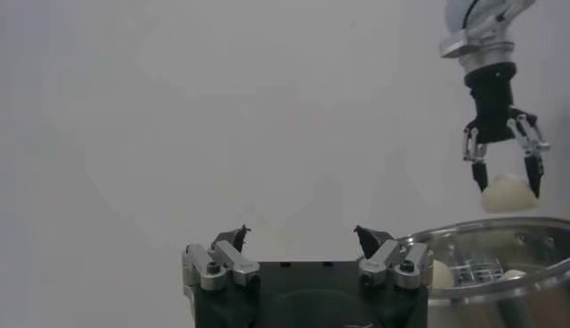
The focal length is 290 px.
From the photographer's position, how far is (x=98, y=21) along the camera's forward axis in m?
0.660

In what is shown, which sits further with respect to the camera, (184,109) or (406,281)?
(184,109)

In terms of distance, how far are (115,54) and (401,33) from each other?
0.706 meters

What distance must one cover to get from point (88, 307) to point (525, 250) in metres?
0.840

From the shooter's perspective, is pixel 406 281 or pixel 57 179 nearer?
pixel 406 281

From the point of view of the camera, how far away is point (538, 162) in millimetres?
391

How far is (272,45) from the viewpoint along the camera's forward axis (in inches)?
28.11

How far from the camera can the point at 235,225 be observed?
2.206 ft

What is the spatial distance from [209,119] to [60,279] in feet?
1.562

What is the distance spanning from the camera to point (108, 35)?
0.663 metres

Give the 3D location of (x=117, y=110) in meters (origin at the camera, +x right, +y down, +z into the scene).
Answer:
(-0.382, -0.124, 0.656)

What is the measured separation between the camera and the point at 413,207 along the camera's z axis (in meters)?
0.723

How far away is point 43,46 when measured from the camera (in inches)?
25.28

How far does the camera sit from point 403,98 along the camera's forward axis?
0.748 meters

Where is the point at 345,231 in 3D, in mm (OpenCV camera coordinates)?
(140, 157, 699)

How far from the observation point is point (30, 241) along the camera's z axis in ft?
2.059

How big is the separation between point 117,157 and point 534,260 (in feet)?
2.610

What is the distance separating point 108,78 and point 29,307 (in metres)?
0.521

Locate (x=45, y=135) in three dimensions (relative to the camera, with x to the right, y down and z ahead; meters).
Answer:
(-0.528, -0.066, 0.636)

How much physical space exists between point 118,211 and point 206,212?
0.191m
